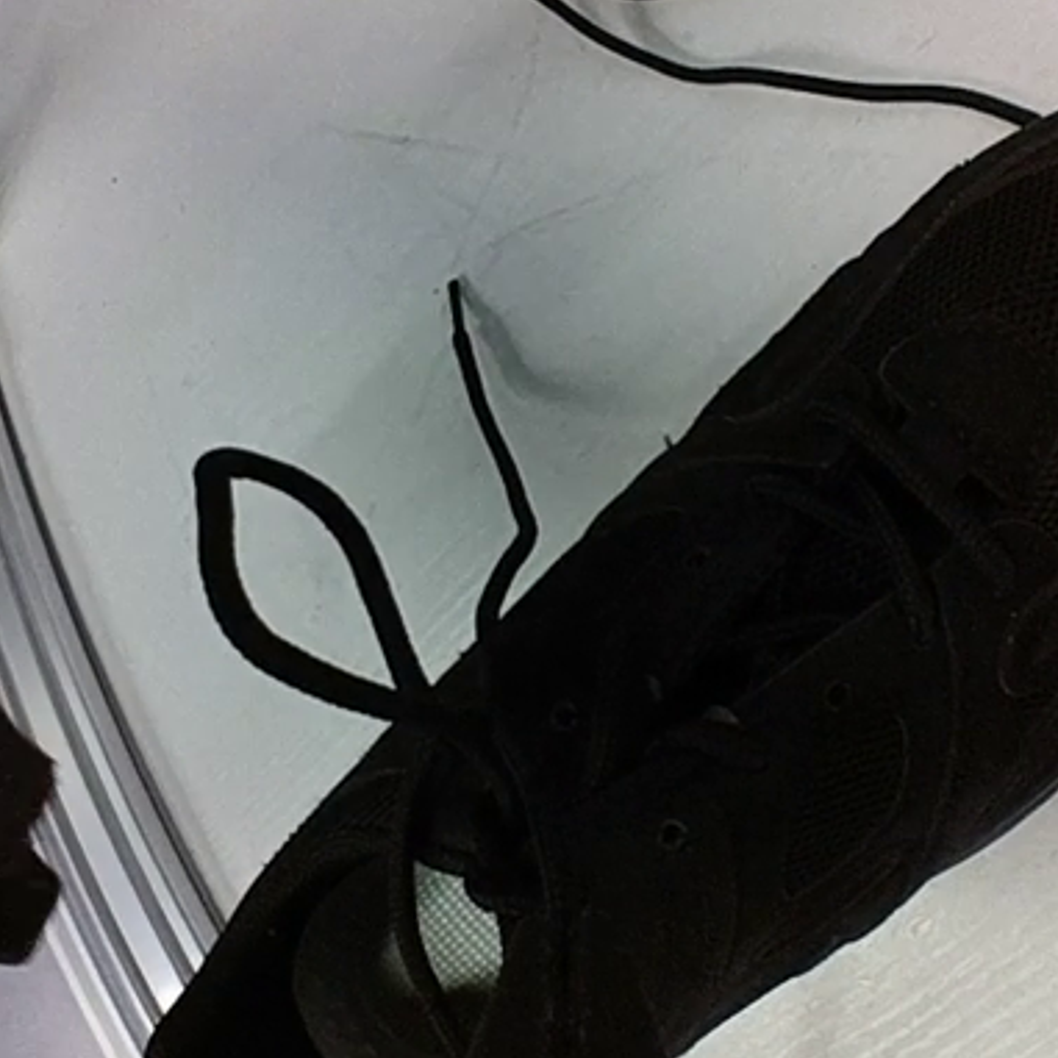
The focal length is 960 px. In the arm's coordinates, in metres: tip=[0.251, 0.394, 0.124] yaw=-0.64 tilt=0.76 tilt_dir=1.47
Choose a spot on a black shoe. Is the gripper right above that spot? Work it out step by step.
Black shoe: pixel (953, 520)
Going straight down, the gripper lands at: (679, 881)
Error right in the image ≈ 0.036 m
Error up in the image ≈ 0.048 m
Image right, in the arm's axes = (cos(yaw), sin(yaw)) = (cos(-0.64), sin(-0.64)) = (0.802, -0.597)
Image up, in the arm's axes = (-sin(yaw), cos(yaw)) = (0.597, 0.802)
Move = error right × image right + error up × image up = 0.036 × (0.802, -0.597) + 0.048 × (0.597, 0.802) = (0.058, 0.017) m
New position = tip + move = (0.251, 0.394) + (0.058, 0.017) = (0.309, 0.411) m
Length of the move = √(0.058² + 0.017²) = 0.060 m
Lined up (within 0.02 m)? 0.060 ≥ 0.02, so no
